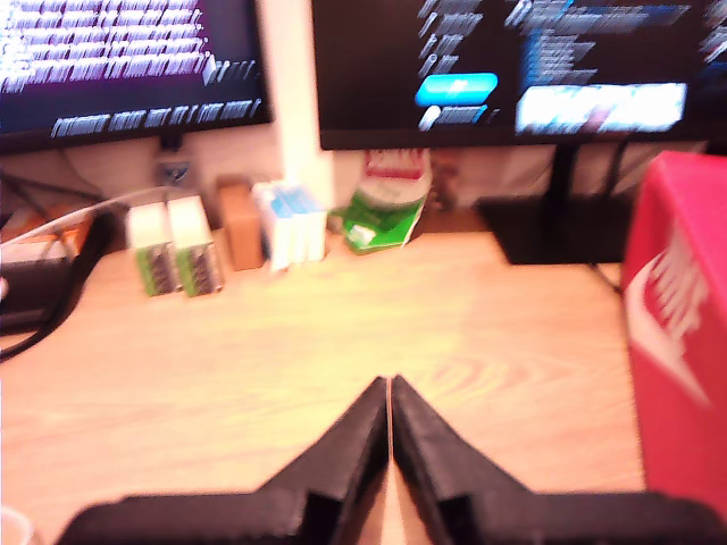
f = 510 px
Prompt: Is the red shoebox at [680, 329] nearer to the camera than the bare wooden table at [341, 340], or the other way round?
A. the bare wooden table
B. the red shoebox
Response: B

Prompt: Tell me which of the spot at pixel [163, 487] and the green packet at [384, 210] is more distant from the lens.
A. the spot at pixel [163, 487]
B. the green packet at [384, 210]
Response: B

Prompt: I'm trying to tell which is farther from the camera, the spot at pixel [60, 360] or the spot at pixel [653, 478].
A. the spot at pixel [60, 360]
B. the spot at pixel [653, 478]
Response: A

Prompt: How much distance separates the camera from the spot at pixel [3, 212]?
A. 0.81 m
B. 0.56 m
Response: B

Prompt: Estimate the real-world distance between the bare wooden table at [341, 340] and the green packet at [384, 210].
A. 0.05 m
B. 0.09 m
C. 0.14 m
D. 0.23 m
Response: D

